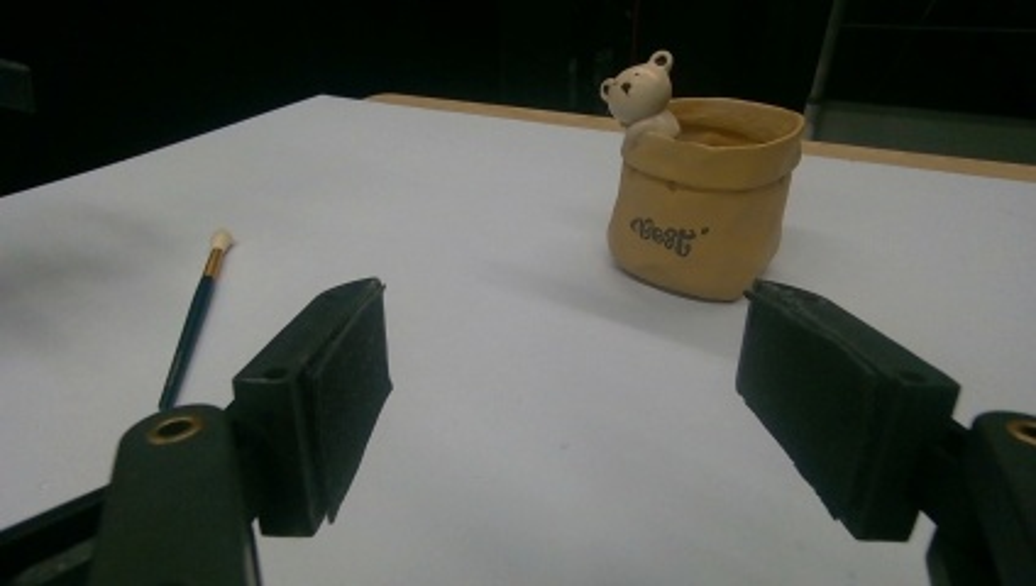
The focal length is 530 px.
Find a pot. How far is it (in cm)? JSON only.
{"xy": [702, 194], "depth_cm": 22.5}
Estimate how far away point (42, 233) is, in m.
0.384
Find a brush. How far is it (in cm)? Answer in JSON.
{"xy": [194, 321], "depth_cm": 27.2}
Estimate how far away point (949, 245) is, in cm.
28.1
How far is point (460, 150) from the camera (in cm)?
46.9
